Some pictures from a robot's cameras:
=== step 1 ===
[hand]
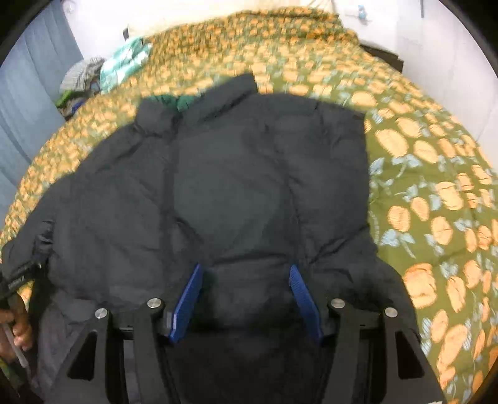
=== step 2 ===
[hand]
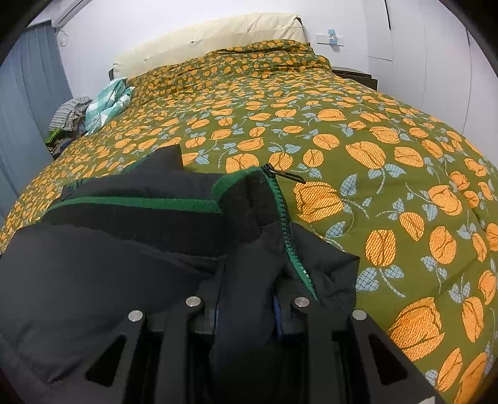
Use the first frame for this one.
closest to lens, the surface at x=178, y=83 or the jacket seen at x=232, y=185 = The jacket seen at x=232, y=185
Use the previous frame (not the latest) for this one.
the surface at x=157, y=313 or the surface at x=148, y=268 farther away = The surface at x=148, y=268
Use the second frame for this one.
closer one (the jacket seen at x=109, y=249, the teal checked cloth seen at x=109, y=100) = The jacket
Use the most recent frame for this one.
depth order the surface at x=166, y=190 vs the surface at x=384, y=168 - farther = The surface at x=384, y=168
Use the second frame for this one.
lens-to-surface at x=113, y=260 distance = 12 cm
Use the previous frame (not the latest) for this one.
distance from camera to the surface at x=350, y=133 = 17 cm
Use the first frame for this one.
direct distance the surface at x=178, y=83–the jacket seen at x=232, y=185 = 52 cm
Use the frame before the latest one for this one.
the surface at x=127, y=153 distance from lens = 24 cm
